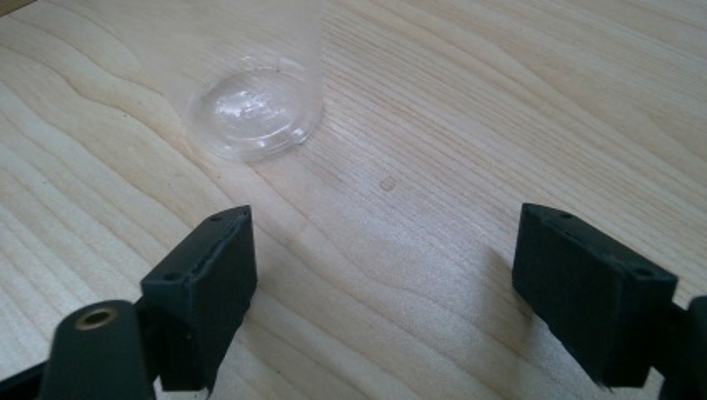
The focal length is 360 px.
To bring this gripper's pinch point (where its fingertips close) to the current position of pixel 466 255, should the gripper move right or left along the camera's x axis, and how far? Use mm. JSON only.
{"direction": "right", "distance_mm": 24}

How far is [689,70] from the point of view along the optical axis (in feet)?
0.480

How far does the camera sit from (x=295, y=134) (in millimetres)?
128

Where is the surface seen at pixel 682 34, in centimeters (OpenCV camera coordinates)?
(14.4, -7.2, 15.8)

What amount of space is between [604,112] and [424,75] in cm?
6.9

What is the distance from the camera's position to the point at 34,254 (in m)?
0.107

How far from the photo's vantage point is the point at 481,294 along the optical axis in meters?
0.101

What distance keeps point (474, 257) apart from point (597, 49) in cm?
11.6

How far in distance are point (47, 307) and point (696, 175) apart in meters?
0.204

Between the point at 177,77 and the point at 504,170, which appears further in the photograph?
the point at 177,77

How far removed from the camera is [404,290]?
0.333ft

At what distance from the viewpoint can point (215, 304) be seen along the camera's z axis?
6.6cm

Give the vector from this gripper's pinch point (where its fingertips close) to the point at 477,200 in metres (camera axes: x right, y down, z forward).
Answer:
(0.031, -0.006, 0.004)

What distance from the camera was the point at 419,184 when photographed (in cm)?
11.9

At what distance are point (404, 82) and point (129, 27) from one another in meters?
0.125

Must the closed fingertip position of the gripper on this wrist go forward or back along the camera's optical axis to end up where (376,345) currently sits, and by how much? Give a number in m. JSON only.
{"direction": "back", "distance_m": 0.018}

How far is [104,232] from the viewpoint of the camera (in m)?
0.110

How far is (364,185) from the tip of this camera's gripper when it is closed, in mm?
14

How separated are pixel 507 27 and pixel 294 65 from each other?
96 mm

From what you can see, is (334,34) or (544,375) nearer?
(544,375)

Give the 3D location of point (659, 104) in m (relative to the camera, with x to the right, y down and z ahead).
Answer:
(0.117, -0.037, 0.138)

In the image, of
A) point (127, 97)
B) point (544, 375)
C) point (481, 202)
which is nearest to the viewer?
point (544, 375)

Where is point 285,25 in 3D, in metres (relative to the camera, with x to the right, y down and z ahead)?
(-0.029, -0.077, 0.159)

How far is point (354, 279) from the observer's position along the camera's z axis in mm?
103

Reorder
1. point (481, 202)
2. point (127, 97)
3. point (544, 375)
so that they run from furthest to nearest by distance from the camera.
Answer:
1. point (127, 97)
2. point (481, 202)
3. point (544, 375)

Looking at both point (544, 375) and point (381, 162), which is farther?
point (381, 162)

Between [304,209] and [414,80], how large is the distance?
0.070 metres
